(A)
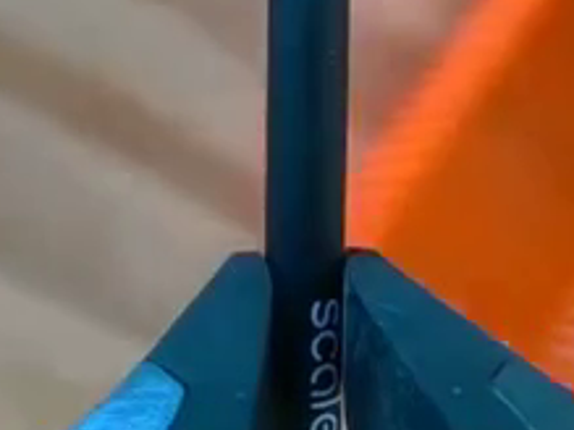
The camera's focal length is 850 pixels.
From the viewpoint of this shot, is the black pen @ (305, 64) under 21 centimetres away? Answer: Yes
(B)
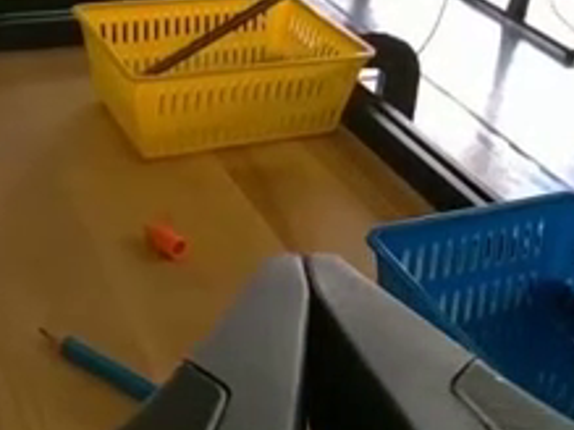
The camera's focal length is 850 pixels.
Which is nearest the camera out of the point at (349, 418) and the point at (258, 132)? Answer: The point at (349, 418)
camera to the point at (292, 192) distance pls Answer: 45.9 centimetres
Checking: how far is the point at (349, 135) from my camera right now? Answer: 52.1 centimetres
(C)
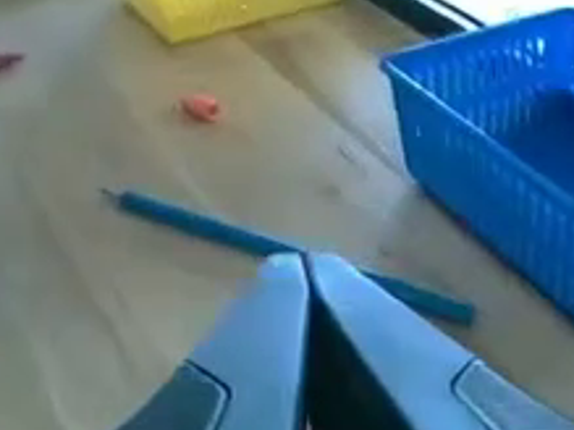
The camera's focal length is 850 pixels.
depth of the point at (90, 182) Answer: 39.3 centimetres
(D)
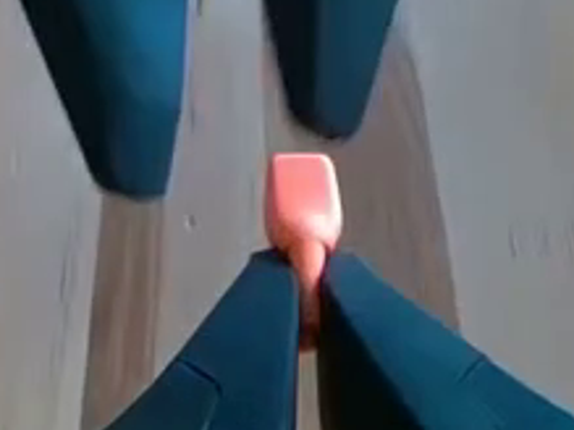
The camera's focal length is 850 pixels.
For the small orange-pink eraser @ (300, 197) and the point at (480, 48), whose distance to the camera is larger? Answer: The point at (480, 48)
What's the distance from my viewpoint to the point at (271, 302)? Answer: 8.9 centimetres
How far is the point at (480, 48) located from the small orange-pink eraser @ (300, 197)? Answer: 14.8 centimetres
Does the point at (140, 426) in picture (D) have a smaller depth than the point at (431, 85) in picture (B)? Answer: Yes
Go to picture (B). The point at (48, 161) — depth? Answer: 45.3 centimetres
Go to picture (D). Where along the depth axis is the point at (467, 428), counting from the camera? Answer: 6.6 centimetres
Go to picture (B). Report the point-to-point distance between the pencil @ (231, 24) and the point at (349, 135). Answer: 10.4 centimetres
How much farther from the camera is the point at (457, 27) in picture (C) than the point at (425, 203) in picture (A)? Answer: 20.5 centimetres
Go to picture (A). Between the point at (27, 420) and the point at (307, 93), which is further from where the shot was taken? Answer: The point at (27, 420)
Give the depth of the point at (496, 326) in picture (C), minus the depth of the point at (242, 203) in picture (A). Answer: 6.5 centimetres
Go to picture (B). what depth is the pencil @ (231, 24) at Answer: 53.6 centimetres
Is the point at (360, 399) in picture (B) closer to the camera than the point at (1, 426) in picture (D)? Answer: Yes
